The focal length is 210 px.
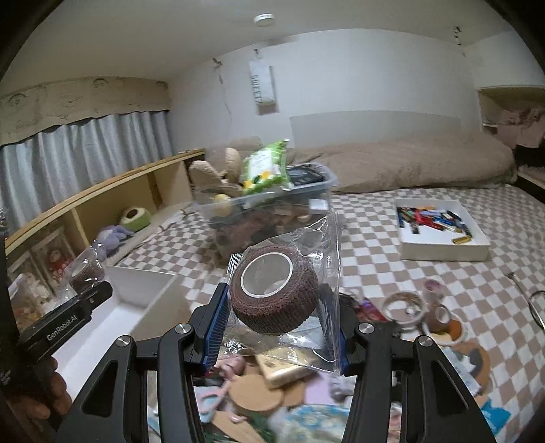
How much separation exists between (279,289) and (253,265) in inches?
0.97

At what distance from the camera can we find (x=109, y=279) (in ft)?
1.356

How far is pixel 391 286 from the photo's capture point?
0.385 m

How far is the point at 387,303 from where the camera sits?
0.340 meters

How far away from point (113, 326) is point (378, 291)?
61.1 cm

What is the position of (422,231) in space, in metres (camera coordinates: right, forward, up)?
(0.449, 0.526, 0.010)

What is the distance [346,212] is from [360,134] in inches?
25.25

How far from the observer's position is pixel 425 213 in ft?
1.913

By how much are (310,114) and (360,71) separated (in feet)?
1.449

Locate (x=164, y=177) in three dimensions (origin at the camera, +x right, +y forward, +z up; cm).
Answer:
(-66.2, 110.5, 34.3)

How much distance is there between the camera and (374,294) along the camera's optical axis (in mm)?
379

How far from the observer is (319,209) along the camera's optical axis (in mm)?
522

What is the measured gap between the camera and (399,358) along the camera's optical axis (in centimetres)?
6.0

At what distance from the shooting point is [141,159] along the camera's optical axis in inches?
41.87

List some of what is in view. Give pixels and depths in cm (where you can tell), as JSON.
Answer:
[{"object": "full clear bin", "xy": [269, 204]}, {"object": "white container", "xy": [143, 283], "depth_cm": 39.1}, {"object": "green packet", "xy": [264, 165], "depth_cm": 49.3}]

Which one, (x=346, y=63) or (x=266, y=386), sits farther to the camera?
(x=346, y=63)

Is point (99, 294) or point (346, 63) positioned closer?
point (99, 294)

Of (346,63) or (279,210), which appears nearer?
(279,210)
